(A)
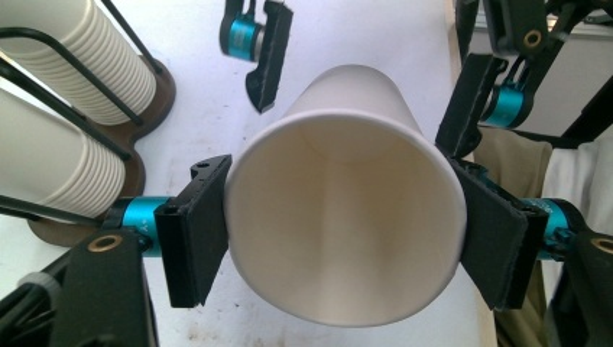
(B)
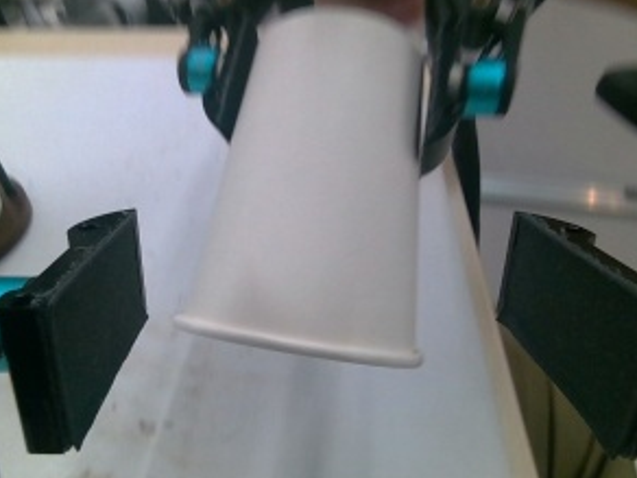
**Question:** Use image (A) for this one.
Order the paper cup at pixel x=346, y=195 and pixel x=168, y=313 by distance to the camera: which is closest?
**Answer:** the paper cup at pixel x=346, y=195

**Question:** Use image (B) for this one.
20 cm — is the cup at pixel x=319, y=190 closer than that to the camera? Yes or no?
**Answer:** yes

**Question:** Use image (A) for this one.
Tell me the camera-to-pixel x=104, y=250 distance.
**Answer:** about 6.4 cm

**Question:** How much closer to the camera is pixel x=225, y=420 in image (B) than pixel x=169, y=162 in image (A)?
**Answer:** 8.0 cm

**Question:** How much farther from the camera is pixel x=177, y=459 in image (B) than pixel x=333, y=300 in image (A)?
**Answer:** 11.0 cm

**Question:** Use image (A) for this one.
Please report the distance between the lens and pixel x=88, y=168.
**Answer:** about 24.6 cm

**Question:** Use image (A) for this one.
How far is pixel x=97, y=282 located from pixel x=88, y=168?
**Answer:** about 23.5 cm

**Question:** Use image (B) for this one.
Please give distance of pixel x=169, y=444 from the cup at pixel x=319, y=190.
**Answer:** about 15.6 cm

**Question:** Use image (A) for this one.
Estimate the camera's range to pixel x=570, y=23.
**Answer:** about 10.5 cm

